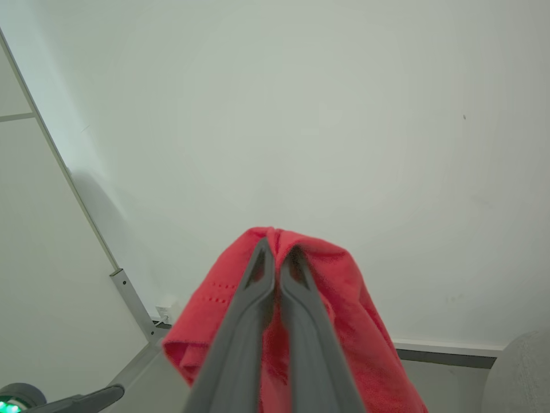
how far away is the surface at (404, 41) from the camera in this shot
In meters, please. Leave out the unit.
0.436
need distance the surface at (359, 210) to the surface at (520, 272)
In meters, please. Leave out the unit.
0.327
Using depth, how far is the surface at (458, 351) from the surface at (532, 73) (meters)? Leave out the unit.
0.588
How far off is the surface at (59, 280) from whoever took this picture (meters)? Leave out the unit.
0.673
As seen in the photo, which lies farther from the camera: the surface at (532, 73) or the surface at (520, 272)?
surface at (520, 272)
